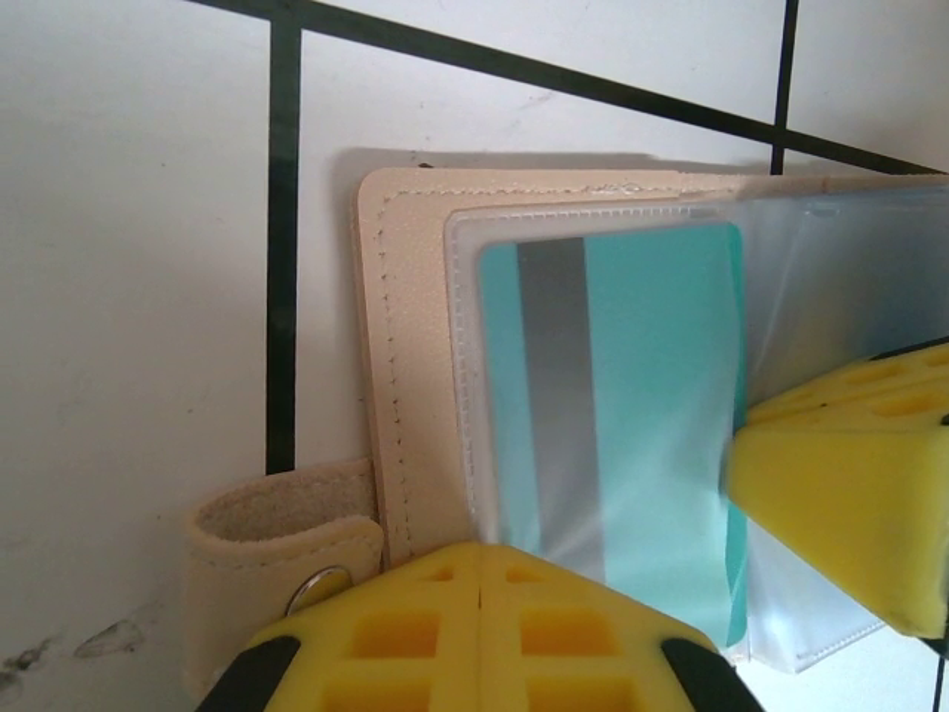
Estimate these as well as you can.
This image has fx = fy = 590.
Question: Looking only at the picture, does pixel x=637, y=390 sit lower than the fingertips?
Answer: no

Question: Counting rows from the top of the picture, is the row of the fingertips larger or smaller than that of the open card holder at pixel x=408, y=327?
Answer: larger

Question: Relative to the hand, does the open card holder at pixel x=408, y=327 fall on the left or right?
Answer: left

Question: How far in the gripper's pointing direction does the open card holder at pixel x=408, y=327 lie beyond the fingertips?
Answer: 7 millimeters

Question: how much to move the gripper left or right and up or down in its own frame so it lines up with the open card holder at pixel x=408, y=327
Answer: left by 10 millimeters; up by 40 millimeters

